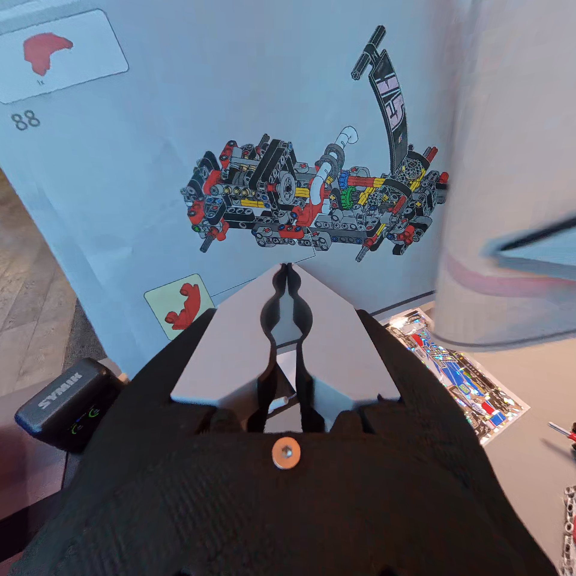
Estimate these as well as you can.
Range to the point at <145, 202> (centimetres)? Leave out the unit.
11.5
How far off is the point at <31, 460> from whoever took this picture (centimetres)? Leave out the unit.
25.4
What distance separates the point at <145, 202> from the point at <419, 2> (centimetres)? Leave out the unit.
16.3
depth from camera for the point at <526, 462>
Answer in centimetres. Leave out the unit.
23.8
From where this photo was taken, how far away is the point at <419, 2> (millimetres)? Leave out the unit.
116
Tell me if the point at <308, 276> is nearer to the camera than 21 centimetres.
yes
